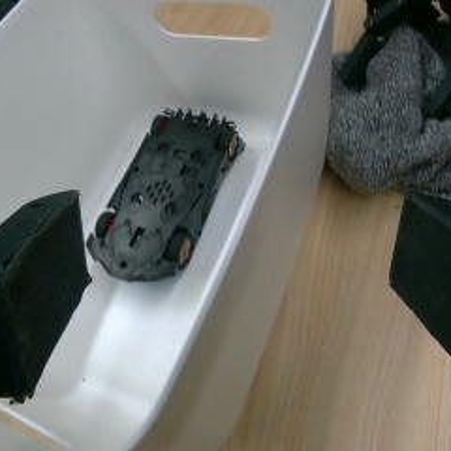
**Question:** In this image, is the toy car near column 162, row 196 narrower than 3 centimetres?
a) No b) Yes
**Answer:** a) No

